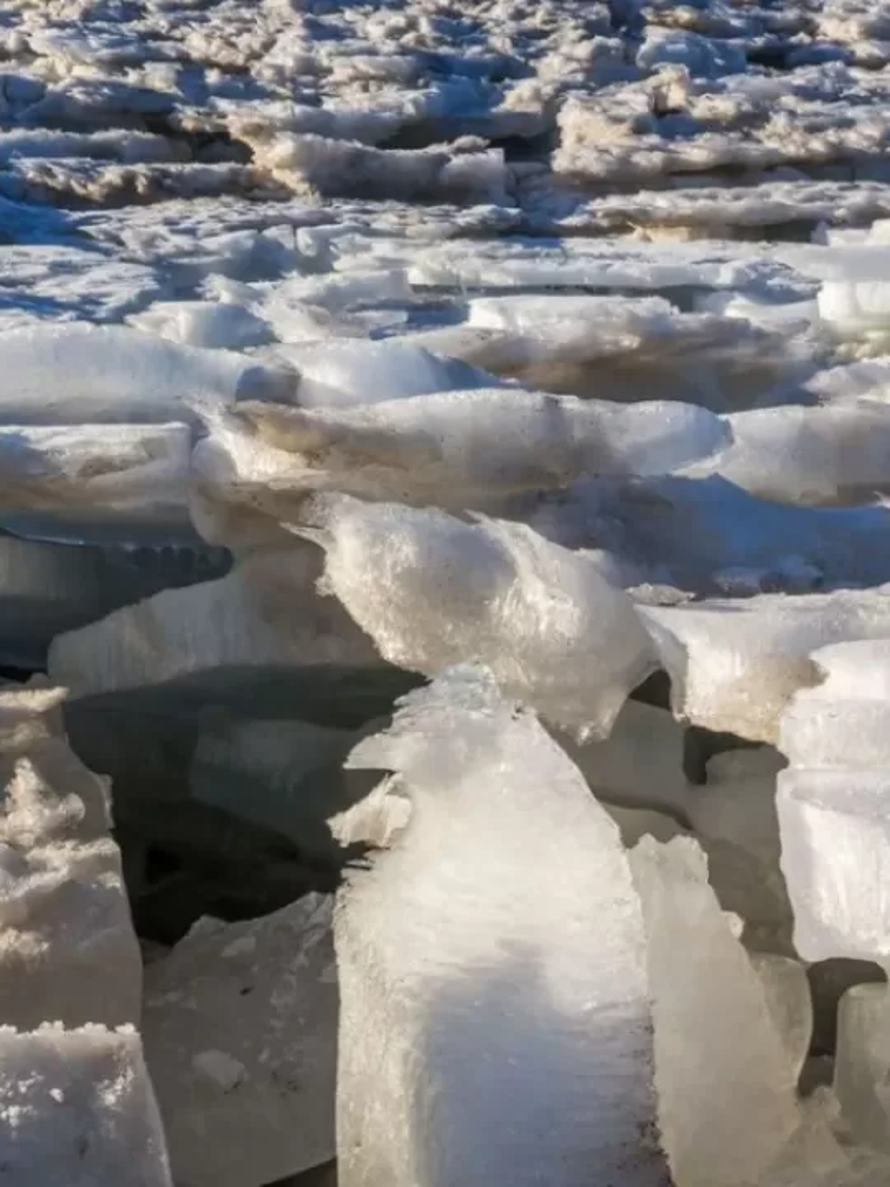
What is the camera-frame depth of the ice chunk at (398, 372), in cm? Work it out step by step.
Edge pixels: (295, 382), (497, 380)
Actual size across the view: about 25.4 cm
Size in pixels = sqrt((497 - 295)^2 + (382 - 380)^2) = 202 px
Focal length: about 1620 px
Depth = focal length * actual size / size in pixels = 1620 * 25.4 / 202 = 203.7 cm
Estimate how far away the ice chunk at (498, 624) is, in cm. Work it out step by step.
Edge pixels: (295, 528), (646, 678)
Actual size across the view: about 36.6 cm
Size in pixels = sqrt((646 - 295)^2 + (678 - 528)^2) = 382 px
Depth = focal length * actual size / size in pixels = 1620 * 36.6 / 382 = 155.2 cm
